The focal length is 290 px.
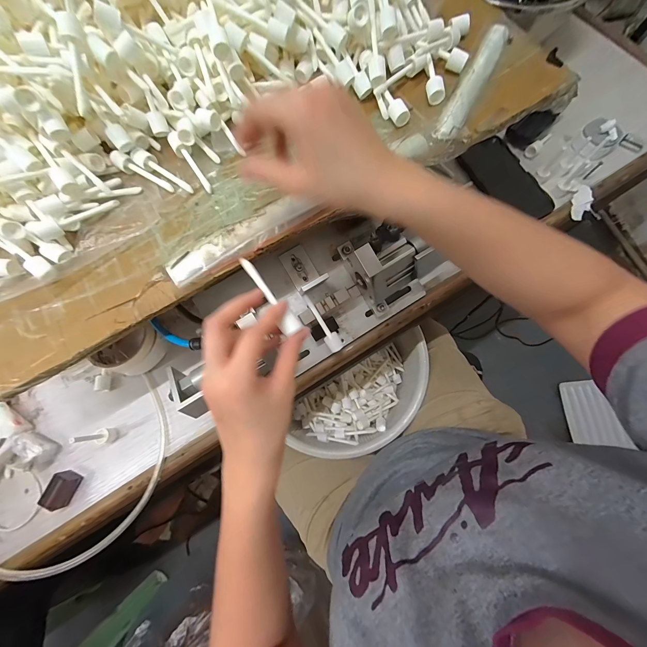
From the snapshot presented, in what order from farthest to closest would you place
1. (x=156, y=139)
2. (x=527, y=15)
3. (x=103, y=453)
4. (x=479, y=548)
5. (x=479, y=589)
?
(x=527, y=15) → (x=103, y=453) → (x=156, y=139) → (x=479, y=548) → (x=479, y=589)

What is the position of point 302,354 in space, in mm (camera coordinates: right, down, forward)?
(-29, 43, 400)

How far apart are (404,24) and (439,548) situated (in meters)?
0.527

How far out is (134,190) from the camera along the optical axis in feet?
1.082

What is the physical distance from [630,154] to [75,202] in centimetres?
83.6

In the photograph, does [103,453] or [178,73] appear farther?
[103,453]

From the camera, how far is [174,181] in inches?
12.83

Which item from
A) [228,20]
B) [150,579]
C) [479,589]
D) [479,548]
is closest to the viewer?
[479,589]

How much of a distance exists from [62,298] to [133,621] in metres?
0.995

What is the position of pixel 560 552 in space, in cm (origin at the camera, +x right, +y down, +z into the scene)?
(13.6, 13.1, 16.7)

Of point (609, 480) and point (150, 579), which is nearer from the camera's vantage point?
point (609, 480)

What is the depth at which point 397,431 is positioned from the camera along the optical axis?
542 mm

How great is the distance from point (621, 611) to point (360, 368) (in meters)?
0.506

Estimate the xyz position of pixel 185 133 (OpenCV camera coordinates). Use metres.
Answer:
(-0.149, -0.205, 0.315)

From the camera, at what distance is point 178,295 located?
29.6cm

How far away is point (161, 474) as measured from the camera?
0.377 metres

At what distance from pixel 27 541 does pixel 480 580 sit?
1.687ft

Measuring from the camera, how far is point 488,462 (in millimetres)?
249

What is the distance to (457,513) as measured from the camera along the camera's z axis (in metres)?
0.226

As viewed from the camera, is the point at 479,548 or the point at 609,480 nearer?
the point at 609,480

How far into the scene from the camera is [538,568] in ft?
0.569

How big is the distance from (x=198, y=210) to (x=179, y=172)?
0.056 meters

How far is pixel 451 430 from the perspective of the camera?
477 millimetres
